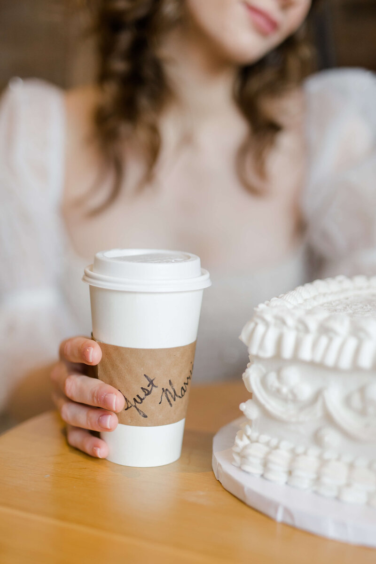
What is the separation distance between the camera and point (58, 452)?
50cm

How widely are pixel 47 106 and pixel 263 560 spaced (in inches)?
44.8

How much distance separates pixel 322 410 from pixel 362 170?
0.86 m

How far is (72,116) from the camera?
1.22 m

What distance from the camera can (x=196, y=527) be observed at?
1.20 ft

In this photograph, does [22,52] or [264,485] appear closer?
[264,485]

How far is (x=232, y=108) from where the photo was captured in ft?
4.13

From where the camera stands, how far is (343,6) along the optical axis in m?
1.62

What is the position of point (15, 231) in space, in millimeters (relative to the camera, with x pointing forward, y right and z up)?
(1095, -386, 113)

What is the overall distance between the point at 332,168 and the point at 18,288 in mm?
791

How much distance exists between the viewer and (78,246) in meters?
1.16

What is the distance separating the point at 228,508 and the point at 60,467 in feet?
0.55

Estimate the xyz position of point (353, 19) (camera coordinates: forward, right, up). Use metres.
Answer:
(1.62, 0.55, 0.87)

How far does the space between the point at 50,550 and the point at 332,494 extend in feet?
0.70

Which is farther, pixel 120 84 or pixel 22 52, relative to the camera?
pixel 22 52

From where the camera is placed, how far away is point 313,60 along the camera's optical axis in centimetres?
165

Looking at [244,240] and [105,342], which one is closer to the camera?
[105,342]

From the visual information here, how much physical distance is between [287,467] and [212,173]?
35.8 inches

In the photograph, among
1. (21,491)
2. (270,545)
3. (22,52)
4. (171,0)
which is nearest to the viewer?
(270,545)

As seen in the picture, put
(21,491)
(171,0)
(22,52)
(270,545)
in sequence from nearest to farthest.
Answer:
(270,545) < (21,491) < (171,0) < (22,52)

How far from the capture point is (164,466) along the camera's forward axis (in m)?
0.47

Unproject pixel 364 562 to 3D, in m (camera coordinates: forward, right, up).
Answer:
(0.33, 0.12, -0.19)

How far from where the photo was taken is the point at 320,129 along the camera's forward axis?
1201 millimetres
